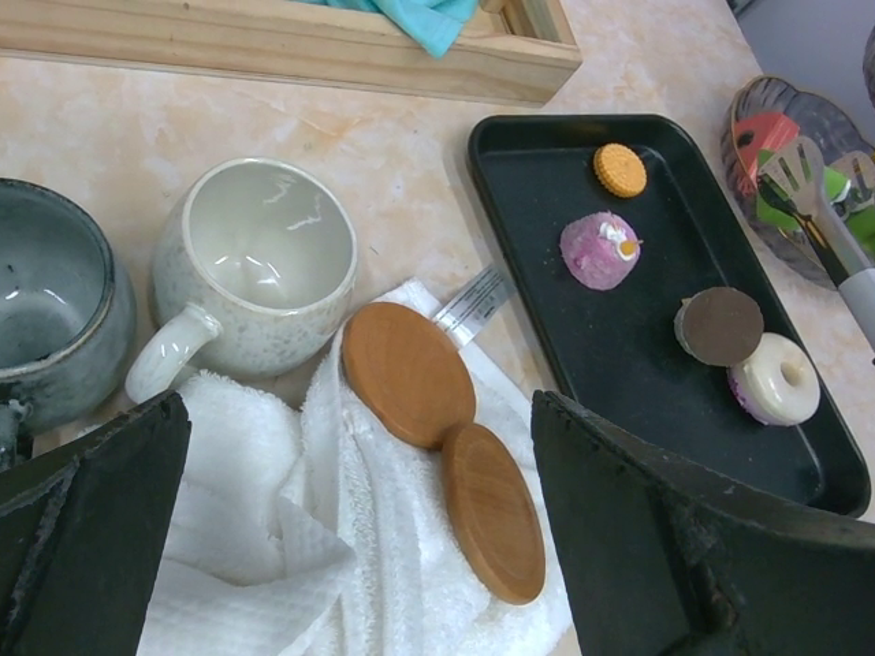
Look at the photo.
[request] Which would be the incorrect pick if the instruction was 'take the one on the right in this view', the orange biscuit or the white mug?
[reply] the white mug
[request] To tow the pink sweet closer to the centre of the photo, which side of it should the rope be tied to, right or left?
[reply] left
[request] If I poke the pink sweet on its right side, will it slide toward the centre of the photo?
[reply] yes
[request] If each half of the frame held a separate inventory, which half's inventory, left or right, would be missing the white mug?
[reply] right
